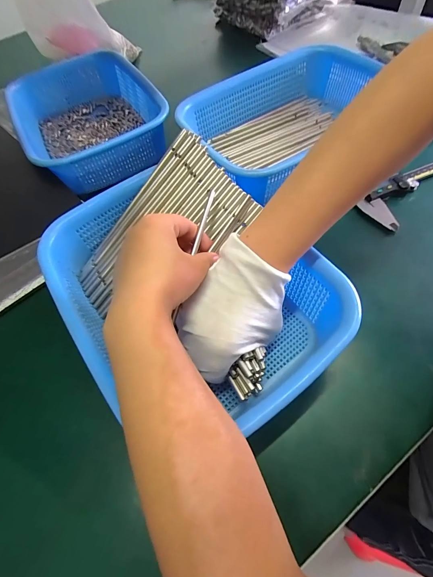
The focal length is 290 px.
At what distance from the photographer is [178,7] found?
2.580 ft

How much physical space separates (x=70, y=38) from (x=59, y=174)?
0.315 metres

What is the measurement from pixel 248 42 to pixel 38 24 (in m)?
0.398

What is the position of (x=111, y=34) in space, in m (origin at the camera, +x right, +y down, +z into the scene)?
(-0.193, -0.467, 0.546)

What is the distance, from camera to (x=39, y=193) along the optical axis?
1.335 ft

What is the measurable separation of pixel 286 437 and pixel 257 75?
0.481 metres

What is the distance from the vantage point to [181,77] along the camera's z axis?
27.03 inches

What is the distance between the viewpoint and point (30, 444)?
11.31 inches

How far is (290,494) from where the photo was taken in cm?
22.7

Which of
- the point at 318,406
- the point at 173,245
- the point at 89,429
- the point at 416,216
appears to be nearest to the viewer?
the point at 173,245

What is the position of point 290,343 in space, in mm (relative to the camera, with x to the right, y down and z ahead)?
(75, 56, 290)

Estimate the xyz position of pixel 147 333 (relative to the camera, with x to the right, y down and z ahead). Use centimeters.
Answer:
(-4.3, 2.8, 17.8)

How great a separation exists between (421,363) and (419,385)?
0.067 ft

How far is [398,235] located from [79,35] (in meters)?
0.613

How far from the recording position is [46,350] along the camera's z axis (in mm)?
344

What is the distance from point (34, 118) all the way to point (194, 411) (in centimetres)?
59.4

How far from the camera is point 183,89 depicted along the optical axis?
0.727 m

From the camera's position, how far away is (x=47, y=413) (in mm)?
311

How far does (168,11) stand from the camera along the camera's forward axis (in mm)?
808

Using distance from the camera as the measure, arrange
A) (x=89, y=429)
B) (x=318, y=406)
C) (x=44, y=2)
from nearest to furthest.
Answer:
1. (x=318, y=406)
2. (x=89, y=429)
3. (x=44, y=2)

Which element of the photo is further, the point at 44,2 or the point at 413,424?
the point at 44,2

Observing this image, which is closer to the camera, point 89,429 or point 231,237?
point 231,237
